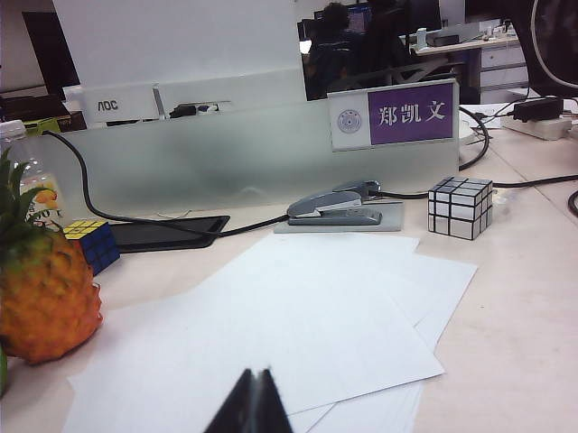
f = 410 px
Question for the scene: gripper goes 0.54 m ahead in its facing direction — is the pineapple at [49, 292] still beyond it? No
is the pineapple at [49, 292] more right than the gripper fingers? No
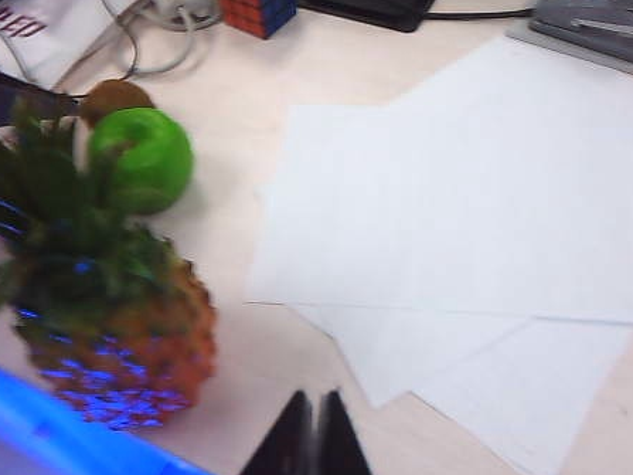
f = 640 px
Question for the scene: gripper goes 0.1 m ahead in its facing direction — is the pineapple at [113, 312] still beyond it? Yes
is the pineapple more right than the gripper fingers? No
